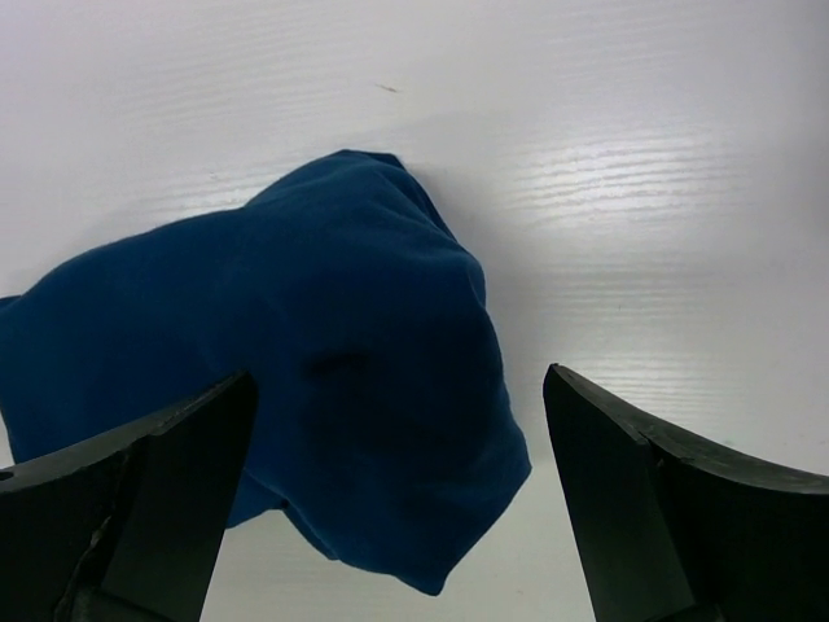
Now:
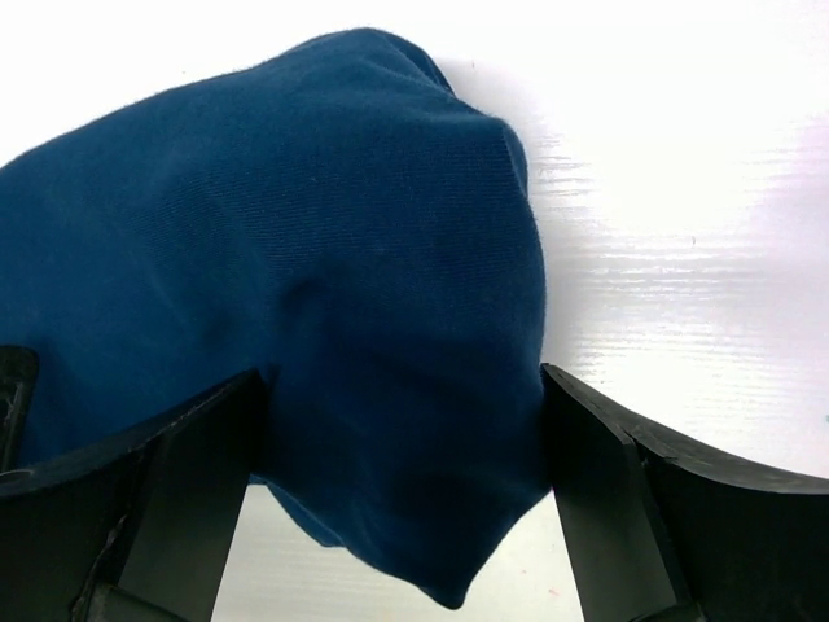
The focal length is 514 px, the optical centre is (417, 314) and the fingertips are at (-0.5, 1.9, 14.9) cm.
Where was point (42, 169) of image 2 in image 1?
[114, 265]
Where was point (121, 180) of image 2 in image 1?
[188, 280]
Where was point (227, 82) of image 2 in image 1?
[271, 212]
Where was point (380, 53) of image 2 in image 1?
[381, 193]
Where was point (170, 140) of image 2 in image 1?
[230, 256]
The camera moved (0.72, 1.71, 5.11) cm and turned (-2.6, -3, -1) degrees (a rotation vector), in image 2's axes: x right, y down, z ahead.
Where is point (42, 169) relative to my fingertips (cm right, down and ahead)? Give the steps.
Match in image 1: (114, 265)
Lens distortion: small
Corrected for the turn = (114, 265) rotated by (2.6, 3, 1) degrees = (149, 238)
Shift in x = 149 - 42 = 107 px
Pixels from centre = 149 - 417 = -268 px
Depth = (focal length * move right - pixels from centre * move ahead) / shift = (514 * 0.72 - (-268) * 5.11) / 107 = (370.08 - (-1369.48)) / 107 = 1739.56 / 107 = 16.3 cm
Right of the camera ≈ -12.1 cm
Down from the camera ≈ -4.7 cm
From the fingertips = (right, down, depth) - fingertips = (-12.1, -4.7, 16.3) - (-0.5, 1.9, 14.9) = (-11.6, -6.6, 1.4) cm
Would the fingertips close on that exact spot? no
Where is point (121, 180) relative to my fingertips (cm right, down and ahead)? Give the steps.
Match in image 1: (188, 280)
Lens distortion: small
Corrected for the turn = (188, 280) rotated by (2.6, 3, 1) degrees = (219, 254)
Shift in x = 219 - 121 = 98 px
Pixels from centre = 219 - 417 = -198 px
Depth = (focal length * move right - pixels from centre * move ahead) / shift = (514 * 0.72 - (-198) * 5.11) / 98 = (370.08 - (-1011.78)) / 98 = 1381.86 / 98 = 14.1 cm
Right of the camera = (x - centre x) * depth / focal length = (121 - 417) * 14.1 / 514 = -8.1 cm
Down from the camera = (y - centre y) * depth / focal length = (180 - 314) * 14.1 / 514 = -3.7 cm
From the fingertips = (right, down, depth) - fingertips = (-8.1, -3.7, 14.1) - (-0.5, 1.9, 14.9) = (-7.6, -5.6, -0.8) cm
Would the fingertips close on that exact spot? no
